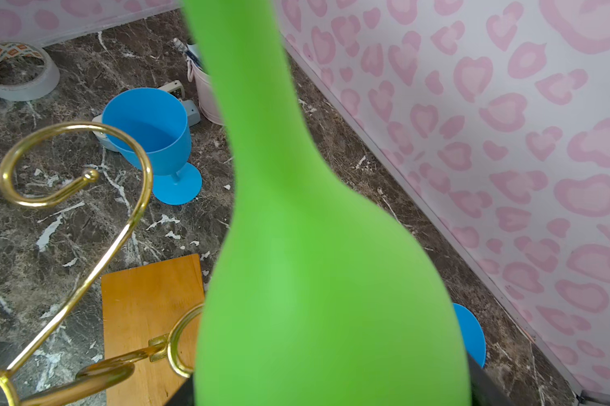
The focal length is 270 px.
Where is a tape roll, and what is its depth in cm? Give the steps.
Pixel: (33, 89)
Edge pixels: (13, 100), (16, 42)
Apparent size = sqrt((16 - 13)**2 + (100 - 42)**2) = 58 px
Actual size ~ 9.5 cm
Distance from the camera = focal length * actual size / apparent size = 270 * 9.5 / 58 = 44.2 cm
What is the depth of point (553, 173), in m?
0.410
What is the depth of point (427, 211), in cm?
60.0
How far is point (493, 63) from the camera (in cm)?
39.2
